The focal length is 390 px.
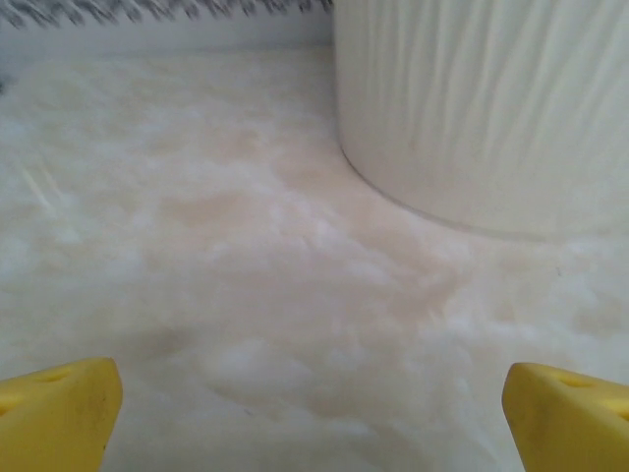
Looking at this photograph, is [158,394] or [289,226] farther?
[289,226]

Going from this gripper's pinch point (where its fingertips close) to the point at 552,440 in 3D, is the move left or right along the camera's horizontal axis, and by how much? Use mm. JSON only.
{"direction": "right", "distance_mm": 48}

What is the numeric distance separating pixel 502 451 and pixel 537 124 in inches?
5.54

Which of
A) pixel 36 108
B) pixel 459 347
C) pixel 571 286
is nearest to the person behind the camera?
pixel 459 347

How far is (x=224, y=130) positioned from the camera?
1.023ft

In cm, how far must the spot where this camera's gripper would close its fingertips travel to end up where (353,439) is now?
7.0

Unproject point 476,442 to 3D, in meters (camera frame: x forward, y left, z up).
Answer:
(0.145, -0.064, -0.077)

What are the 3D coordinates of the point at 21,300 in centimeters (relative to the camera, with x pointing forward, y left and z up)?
(19.7, 14.8, -3.1)

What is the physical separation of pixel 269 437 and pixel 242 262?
9.3cm

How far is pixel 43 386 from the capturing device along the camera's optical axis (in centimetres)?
7.6

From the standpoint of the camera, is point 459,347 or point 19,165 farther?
point 19,165

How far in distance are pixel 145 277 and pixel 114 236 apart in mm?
43

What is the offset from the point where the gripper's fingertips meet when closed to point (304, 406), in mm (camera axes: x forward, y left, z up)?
(63, 2, -34)

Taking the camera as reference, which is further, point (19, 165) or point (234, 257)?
point (19, 165)

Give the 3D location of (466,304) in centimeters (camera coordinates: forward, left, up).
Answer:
(18.9, -7.8, -3.2)

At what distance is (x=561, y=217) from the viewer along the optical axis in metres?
0.210

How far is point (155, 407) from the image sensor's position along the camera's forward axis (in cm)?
15.7

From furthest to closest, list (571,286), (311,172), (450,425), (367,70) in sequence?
(311,172)
(367,70)
(571,286)
(450,425)

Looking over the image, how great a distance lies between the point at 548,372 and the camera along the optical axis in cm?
8.4

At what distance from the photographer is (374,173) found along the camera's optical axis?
252 millimetres

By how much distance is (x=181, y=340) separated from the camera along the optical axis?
179 mm

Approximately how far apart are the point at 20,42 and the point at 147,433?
1.490ft

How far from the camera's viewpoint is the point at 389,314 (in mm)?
186

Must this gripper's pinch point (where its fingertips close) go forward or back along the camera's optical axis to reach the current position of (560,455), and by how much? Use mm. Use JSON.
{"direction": "back", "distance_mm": 19}

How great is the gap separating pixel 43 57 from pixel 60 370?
468 mm

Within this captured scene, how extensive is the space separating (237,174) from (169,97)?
0.145 meters

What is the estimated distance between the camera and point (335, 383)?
0.533ft
